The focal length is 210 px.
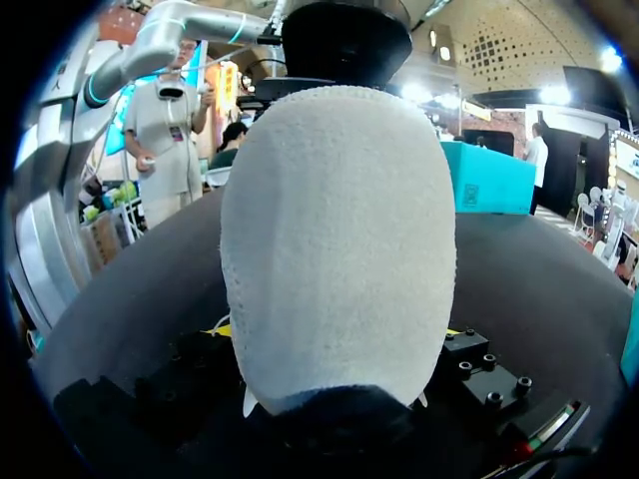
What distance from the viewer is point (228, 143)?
154.4 centimetres

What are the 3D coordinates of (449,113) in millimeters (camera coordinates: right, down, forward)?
(2957, -3374, 3980)

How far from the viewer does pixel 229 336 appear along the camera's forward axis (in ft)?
0.247

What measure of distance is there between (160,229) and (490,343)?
1.755 feet

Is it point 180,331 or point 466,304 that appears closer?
point 180,331

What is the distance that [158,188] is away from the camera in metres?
0.678

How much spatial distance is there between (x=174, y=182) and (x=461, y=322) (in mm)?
1115

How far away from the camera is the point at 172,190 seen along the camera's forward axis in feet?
2.464

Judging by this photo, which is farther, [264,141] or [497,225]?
[497,225]

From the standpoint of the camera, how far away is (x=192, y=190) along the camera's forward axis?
879 mm

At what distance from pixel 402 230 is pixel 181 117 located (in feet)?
4.075

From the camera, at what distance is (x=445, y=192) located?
0.051m

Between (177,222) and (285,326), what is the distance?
1.494 ft

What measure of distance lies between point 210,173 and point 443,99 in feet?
18.128

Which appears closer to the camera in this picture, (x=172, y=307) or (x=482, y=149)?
(x=172, y=307)

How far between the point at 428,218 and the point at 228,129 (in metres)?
2.021

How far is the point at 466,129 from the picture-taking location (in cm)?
379.3

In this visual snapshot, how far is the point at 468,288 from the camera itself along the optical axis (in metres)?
0.164

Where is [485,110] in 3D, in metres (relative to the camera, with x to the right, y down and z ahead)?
(3.861, -3.439, 3.444)

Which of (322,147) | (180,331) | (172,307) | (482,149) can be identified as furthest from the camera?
(482,149)

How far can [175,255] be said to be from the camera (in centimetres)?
22.9

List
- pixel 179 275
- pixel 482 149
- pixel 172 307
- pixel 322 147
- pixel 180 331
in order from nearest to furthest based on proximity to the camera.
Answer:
pixel 322 147 → pixel 180 331 → pixel 172 307 → pixel 179 275 → pixel 482 149

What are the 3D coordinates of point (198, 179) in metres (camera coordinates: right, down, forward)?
(-0.728, -0.357, 0.920)
